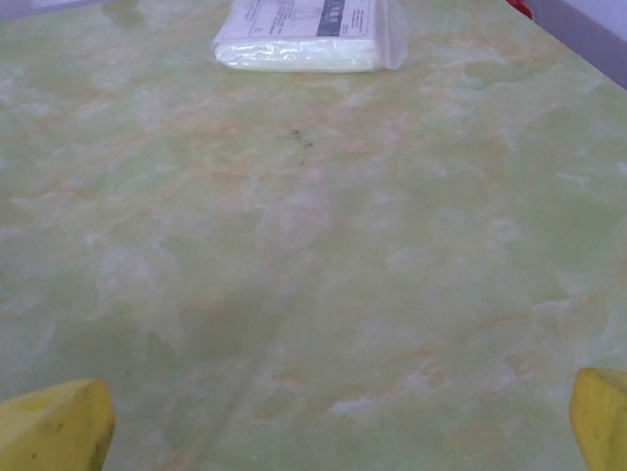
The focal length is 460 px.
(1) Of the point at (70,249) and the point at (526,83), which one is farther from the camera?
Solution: The point at (526,83).
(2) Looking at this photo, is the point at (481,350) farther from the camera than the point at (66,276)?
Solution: No.
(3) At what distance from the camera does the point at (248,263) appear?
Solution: 19.4 centimetres.
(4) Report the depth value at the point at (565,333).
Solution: 16.5 centimetres.
